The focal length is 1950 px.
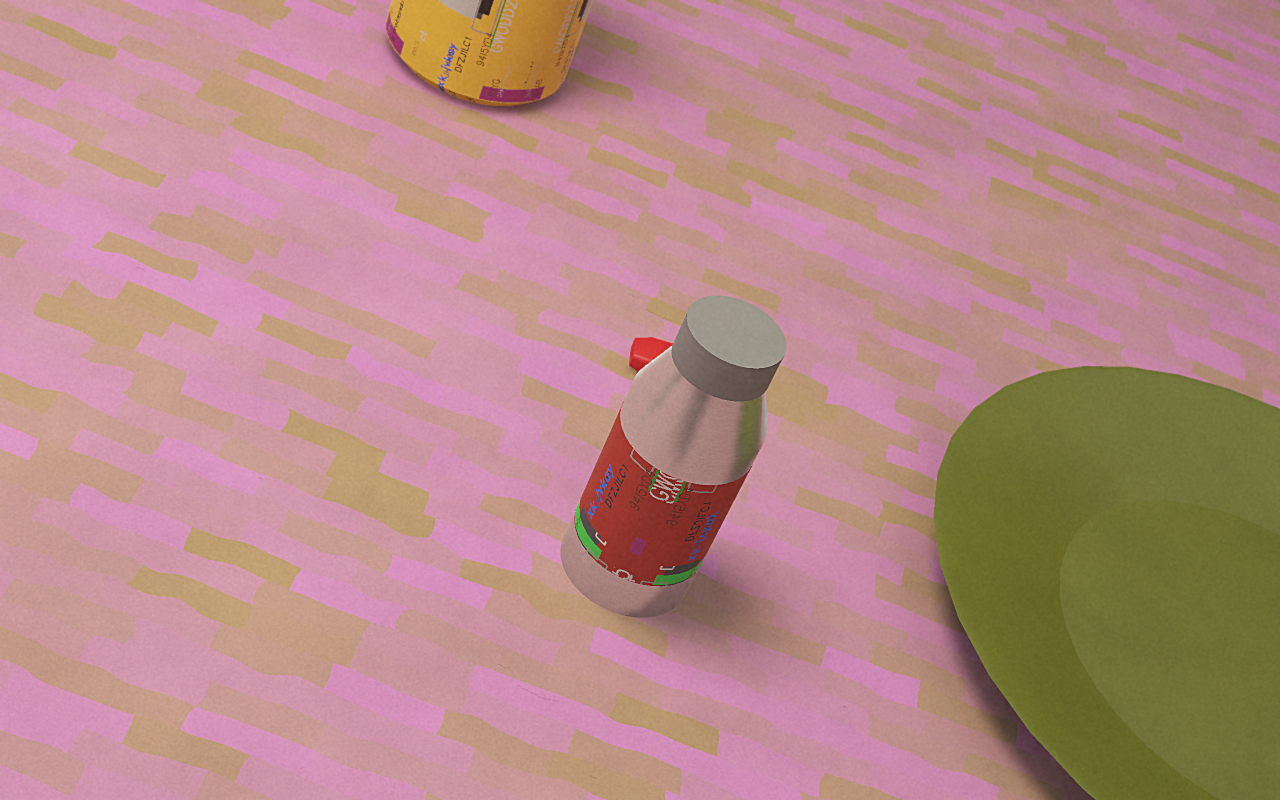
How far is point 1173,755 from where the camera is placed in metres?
0.625

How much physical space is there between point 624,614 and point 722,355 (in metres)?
0.101

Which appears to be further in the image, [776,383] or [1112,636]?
[776,383]

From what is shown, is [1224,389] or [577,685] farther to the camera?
[1224,389]

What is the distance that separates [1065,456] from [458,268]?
23.0 cm

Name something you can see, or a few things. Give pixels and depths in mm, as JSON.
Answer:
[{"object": "bottle", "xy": [674, 460], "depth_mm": 554}]

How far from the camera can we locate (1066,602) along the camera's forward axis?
2.172 ft

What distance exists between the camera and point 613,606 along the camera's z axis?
59.4 centimetres

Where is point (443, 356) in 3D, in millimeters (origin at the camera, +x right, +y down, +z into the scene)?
(-66, -15, 655)

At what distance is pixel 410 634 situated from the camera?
0.563 m

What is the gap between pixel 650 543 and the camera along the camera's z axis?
575 mm

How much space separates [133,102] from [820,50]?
33.2 centimetres

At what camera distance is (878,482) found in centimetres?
68.2

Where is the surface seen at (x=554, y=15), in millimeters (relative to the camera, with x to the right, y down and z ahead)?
(-33, -147, 745)

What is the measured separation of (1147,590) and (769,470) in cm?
14.0

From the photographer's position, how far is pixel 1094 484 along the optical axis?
0.710m

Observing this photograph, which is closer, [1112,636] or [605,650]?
[605,650]

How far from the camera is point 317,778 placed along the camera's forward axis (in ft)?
1.696
